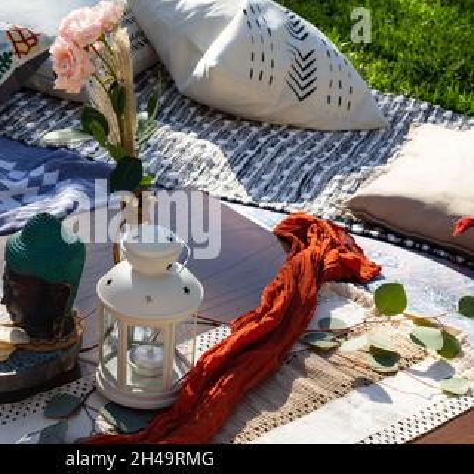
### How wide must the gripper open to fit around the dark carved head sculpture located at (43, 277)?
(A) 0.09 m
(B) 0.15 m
A

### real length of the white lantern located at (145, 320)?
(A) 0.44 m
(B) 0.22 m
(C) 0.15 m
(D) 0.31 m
B

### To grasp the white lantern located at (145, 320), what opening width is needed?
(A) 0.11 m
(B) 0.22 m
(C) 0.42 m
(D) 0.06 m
A

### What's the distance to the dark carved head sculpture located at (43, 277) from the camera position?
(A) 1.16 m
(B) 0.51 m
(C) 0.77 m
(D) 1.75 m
D

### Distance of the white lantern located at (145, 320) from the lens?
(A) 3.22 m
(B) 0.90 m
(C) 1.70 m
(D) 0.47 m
C

